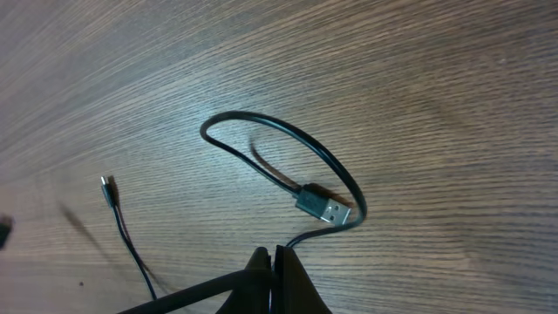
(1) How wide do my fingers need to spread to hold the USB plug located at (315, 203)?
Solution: Something like 0.014 m.
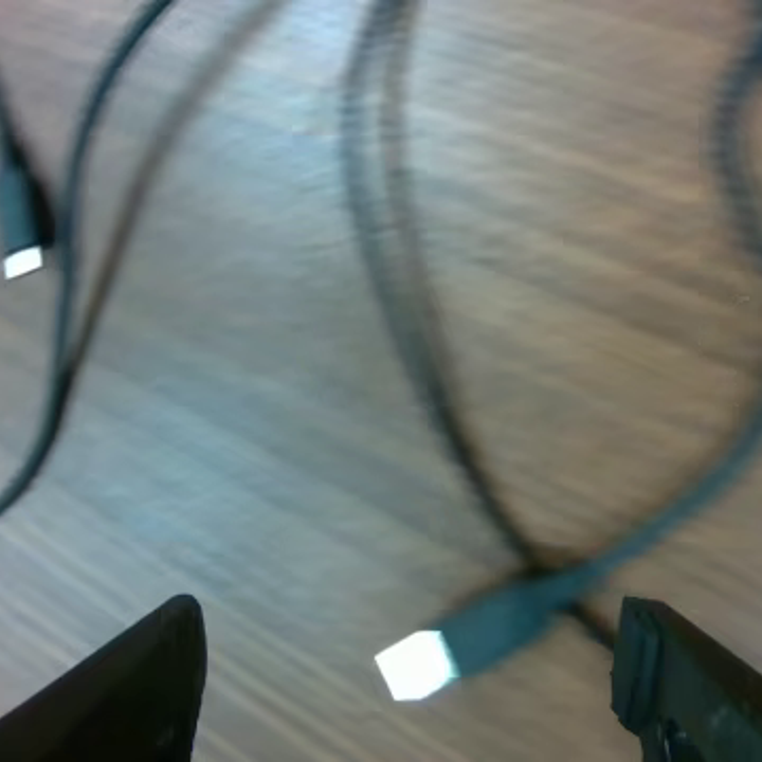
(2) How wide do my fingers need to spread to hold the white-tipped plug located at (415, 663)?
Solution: Something like 0.015 m.
